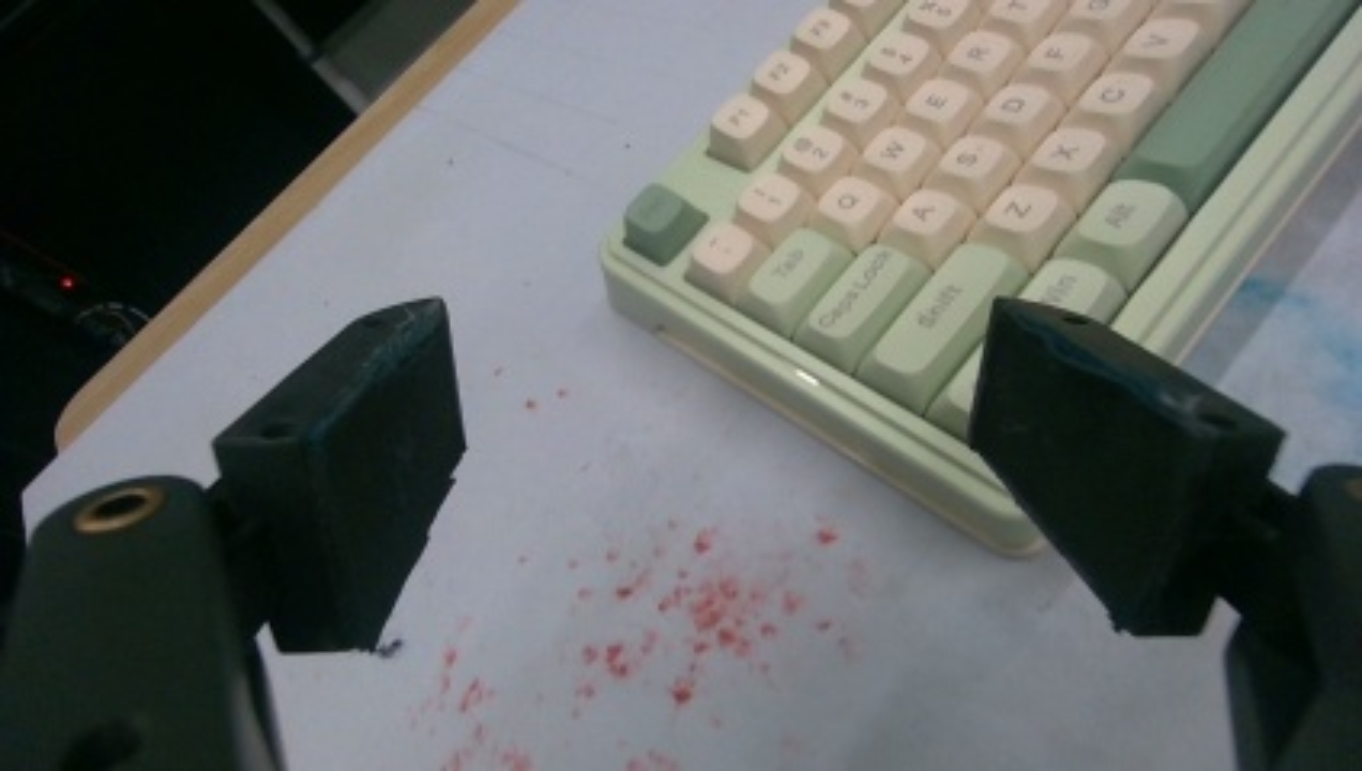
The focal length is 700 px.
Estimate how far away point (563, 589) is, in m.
0.191
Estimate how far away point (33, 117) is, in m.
1.272
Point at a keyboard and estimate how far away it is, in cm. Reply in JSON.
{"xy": [1061, 152], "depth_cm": 16.0}
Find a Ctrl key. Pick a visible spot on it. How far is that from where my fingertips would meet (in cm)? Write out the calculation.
Where the fingertips would meet: pixel (712, 356), depth ≈ 10.8 cm
Ctrl key: pixel (663, 220), depth ≈ 19.3 cm
Forward = object depth − fingertip depth = 19.3 − 10.8 = 8.5 cm
Right of the fingertips ≈ -1.0 cm
Down from the fingertips ≈ -4.2 cm
Distance = √(forward² + right² + down²) = √(8.5² + (-1.0)² + (-4.2)²) = 9.5 cm
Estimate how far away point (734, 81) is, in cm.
27.7
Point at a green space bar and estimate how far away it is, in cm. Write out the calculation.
Pixel: (1202, 133)
Opposite edges: (1206, 63), (1271, 114)
Span in the image = √((1271 − 1206)² + (114 − 63)²) = 83 px
Actual span ≈ 1.8 cm
Distance = focal length × actual span ÷ span in the image = 700 × 1.8 ÷ 83 = 15.2 cm
